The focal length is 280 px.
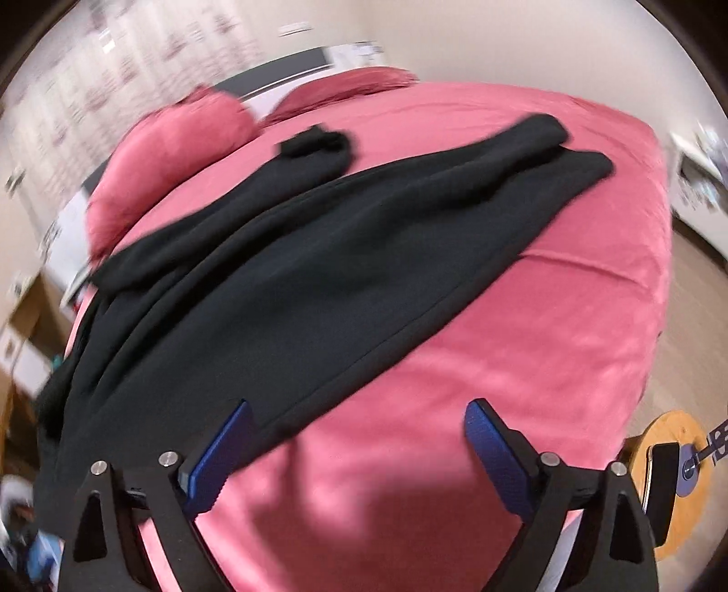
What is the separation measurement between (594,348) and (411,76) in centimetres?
160.2

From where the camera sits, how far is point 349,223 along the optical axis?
21.0 cm

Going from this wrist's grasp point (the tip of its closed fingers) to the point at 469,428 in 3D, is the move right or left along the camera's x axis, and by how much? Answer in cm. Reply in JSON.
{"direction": "right", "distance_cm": 5.0}

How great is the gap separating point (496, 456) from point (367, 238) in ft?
0.561

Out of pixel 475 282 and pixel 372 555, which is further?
pixel 475 282

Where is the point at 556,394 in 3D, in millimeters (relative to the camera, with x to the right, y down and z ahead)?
(107, 43, 122)

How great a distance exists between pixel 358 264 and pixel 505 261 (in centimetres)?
11.0

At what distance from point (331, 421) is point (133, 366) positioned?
0.698ft

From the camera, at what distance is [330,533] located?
11.3cm

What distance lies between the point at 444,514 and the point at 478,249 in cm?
17.5

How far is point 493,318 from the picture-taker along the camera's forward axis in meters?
0.165

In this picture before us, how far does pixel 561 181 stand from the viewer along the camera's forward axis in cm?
22.3

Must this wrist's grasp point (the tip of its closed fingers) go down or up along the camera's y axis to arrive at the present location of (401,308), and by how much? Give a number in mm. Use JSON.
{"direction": "up", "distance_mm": 41}

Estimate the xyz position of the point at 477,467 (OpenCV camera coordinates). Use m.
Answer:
(0.058, 0.074, 0.115)

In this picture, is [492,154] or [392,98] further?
[392,98]

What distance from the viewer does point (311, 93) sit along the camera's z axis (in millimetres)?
1077

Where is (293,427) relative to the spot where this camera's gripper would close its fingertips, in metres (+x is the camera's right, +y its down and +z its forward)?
(-0.041, 0.030, 0.026)

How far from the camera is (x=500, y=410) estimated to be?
5.07 inches

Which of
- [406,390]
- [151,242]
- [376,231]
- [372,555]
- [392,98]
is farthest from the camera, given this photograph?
[392,98]

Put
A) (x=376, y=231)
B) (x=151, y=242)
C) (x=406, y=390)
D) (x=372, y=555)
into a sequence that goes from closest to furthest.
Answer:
(x=372, y=555)
(x=406, y=390)
(x=376, y=231)
(x=151, y=242)

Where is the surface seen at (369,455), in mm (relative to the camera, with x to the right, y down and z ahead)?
(5, 74, 136)

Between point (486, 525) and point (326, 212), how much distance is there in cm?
27.4

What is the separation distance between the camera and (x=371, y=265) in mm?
201

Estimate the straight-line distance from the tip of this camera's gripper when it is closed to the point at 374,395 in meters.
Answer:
0.031

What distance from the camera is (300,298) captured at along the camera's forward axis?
7.62 inches

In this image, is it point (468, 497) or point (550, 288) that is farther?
point (550, 288)

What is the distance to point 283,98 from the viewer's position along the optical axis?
1162 mm
